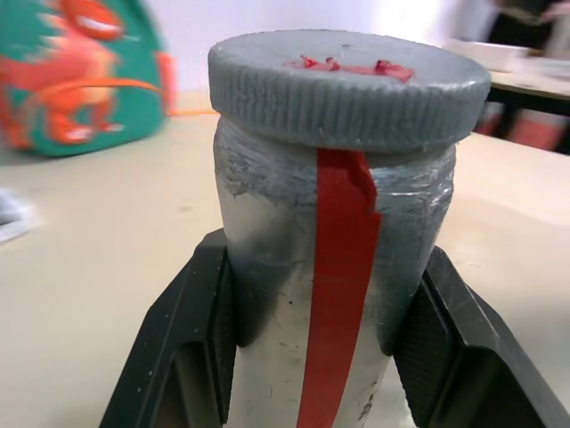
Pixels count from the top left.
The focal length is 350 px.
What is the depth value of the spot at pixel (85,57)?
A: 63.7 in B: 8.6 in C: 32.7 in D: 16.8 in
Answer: D
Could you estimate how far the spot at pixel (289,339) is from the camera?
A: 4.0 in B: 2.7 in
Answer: B
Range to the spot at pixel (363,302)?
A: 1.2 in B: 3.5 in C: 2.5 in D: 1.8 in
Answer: C
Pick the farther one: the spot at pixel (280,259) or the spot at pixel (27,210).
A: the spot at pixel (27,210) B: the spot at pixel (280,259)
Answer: A
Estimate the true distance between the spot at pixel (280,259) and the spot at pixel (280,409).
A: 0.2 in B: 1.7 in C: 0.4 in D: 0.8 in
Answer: B
